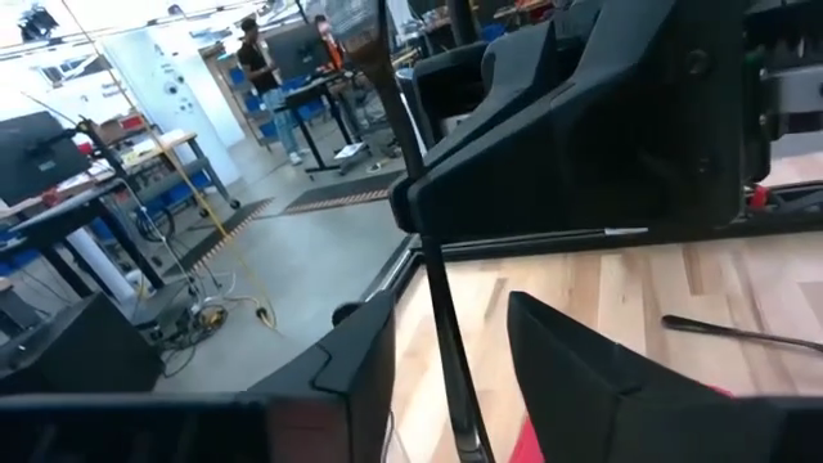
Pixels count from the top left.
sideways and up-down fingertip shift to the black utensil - 9.4 inches right, 6.3 inches down
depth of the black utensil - 15.7 inches
